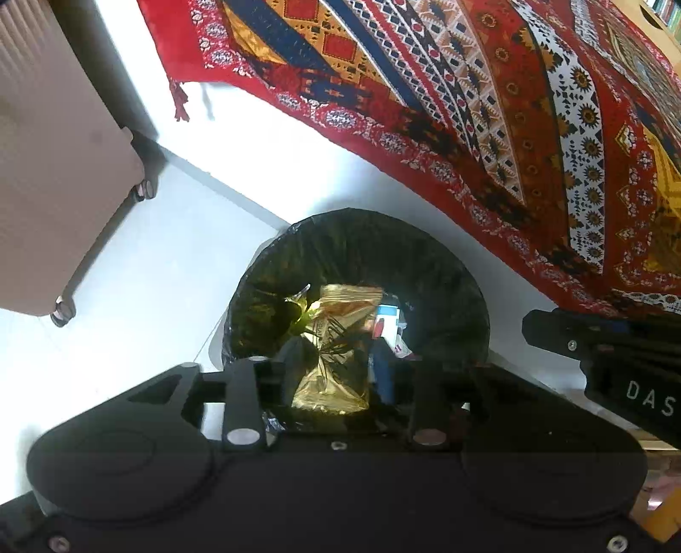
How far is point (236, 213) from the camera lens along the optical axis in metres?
0.752

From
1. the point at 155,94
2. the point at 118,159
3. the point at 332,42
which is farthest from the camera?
the point at 118,159

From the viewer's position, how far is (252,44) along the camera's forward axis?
21.4cm

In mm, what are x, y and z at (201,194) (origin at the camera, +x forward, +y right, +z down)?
(754, -355, -192)

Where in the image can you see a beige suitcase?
(55, 170)

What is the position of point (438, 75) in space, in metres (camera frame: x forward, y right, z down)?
(0.187, 0.071, -0.136)

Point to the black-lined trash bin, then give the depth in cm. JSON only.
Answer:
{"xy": [362, 255], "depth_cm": 43.1}

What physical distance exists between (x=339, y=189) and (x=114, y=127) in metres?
0.511

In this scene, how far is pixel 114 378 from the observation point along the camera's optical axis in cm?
61.6

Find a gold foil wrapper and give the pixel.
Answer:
[336,345]

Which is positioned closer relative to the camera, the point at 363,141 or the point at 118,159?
the point at 363,141

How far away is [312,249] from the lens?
393 millimetres

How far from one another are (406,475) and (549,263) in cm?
30.6

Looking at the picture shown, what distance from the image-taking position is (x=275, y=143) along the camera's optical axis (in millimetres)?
423

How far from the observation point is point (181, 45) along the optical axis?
0.827ft

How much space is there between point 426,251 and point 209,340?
0.535 meters

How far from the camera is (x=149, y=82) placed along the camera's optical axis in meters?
0.452

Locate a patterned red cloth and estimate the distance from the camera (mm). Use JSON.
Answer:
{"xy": [490, 106], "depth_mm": 181}

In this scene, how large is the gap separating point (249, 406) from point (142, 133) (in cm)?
88.3

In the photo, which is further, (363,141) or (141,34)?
(141,34)

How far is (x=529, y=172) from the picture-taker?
207mm
